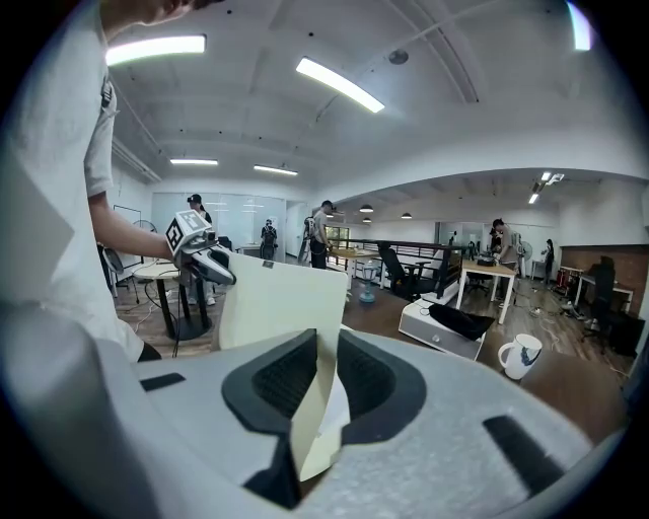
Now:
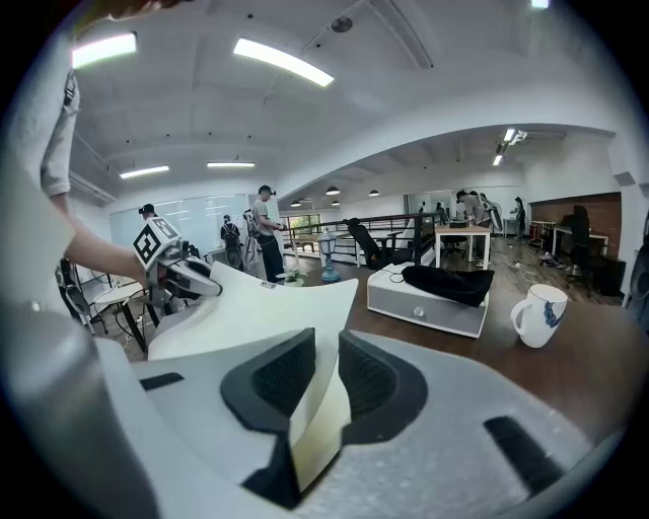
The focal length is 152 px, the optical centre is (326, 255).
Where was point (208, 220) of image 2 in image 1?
[244, 216]
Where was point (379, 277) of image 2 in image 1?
[411, 308]
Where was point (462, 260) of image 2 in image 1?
[485, 298]
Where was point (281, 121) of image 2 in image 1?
[328, 136]
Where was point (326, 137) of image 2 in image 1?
[368, 158]
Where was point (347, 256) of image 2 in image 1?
[371, 276]
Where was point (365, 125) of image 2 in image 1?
[408, 152]
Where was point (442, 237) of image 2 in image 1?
[468, 273]
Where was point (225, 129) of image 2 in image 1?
[275, 136]
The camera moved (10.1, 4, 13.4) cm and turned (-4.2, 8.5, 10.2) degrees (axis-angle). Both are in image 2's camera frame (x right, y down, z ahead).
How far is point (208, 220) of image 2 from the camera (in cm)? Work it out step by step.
Same point in image 1: (244, 216)
Lens distortion: too large to triangulate
Depth by eye ≈ 378.8 cm
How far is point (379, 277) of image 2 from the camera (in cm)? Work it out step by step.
Same point in image 1: (411, 308)
Lens distortion: too large to triangulate
Depth by eye ≈ 35.7 cm
